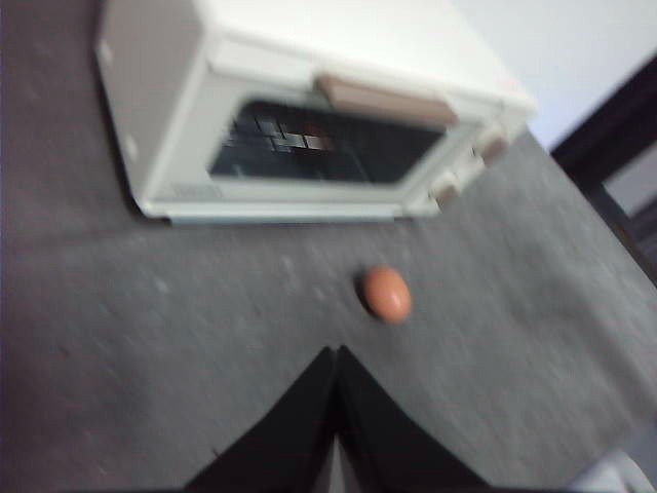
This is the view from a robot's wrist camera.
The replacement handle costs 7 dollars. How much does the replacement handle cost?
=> 7 dollars
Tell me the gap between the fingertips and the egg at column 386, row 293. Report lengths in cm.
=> Approx. 34.7 cm
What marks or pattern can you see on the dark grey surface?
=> Small, faint pale specks
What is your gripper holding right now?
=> Nothing
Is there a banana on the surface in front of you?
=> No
